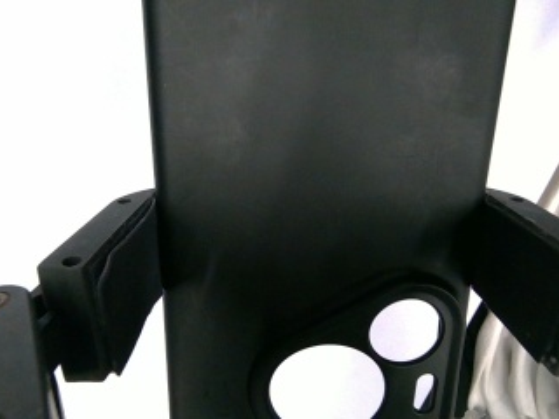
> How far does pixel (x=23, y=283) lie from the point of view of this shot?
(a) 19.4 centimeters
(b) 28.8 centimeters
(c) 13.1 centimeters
(a) 19.4 centimeters
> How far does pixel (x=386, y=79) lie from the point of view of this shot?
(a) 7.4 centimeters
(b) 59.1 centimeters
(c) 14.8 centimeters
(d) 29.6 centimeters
(a) 7.4 centimeters
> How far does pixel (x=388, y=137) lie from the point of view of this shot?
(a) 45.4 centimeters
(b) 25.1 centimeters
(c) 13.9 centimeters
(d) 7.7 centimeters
(d) 7.7 centimeters
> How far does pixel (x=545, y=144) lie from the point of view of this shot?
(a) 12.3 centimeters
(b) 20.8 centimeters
(b) 20.8 centimeters
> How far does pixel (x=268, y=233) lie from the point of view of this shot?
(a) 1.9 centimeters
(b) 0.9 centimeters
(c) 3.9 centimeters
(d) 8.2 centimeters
(d) 8.2 centimeters
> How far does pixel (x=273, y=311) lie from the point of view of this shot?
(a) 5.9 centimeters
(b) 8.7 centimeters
(b) 8.7 centimeters
